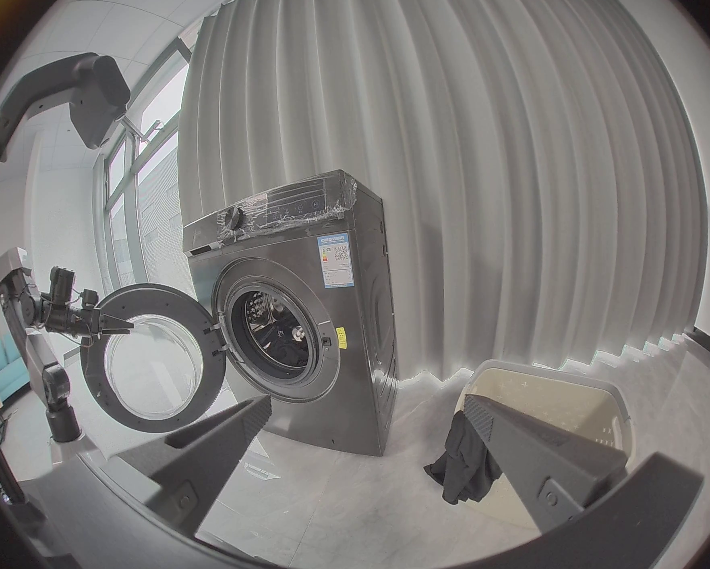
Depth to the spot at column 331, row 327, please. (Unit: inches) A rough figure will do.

19 in.

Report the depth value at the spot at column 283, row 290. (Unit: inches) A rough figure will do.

20 in.

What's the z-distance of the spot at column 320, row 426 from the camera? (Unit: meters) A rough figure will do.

0.59 m.

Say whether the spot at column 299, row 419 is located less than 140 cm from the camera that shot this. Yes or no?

Yes.

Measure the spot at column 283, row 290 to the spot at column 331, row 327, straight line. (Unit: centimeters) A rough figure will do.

15 cm.

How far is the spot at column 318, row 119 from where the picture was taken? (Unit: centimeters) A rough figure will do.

78 cm.

